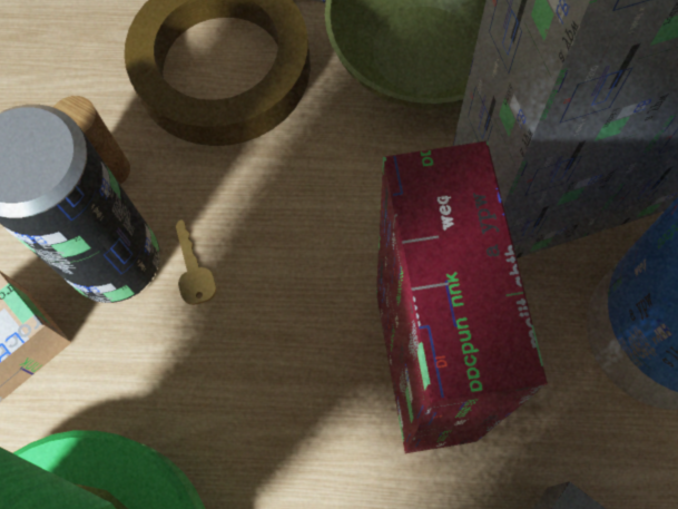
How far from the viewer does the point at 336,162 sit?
0.47m

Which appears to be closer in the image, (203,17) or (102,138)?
(102,138)

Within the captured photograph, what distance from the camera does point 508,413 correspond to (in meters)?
0.31

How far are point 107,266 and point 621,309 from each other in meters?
0.25

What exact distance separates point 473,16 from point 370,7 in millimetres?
66

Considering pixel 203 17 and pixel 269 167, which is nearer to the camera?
pixel 269 167

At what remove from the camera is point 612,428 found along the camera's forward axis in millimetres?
409

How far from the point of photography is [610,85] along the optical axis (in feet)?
0.89

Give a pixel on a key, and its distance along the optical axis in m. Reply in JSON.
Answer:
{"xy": [194, 273], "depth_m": 0.442}

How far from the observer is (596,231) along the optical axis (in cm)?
44.2

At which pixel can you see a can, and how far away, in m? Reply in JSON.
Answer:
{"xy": [67, 204], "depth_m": 0.325}

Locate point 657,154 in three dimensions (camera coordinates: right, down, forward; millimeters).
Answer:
(146, -46, 353)

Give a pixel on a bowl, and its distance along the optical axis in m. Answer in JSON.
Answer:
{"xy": [408, 41], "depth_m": 0.490}

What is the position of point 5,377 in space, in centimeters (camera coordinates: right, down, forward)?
(-17.5, 6.4, 40.6)

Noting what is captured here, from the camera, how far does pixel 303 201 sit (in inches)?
18.07

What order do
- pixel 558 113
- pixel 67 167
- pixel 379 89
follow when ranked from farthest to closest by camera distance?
pixel 379 89
pixel 67 167
pixel 558 113

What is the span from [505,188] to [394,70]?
0.561 feet

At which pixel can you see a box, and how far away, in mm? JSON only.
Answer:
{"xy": [452, 299], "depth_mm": 259}

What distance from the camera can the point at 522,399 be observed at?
27.6 cm

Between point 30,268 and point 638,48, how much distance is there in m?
0.35

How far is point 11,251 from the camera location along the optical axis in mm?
454
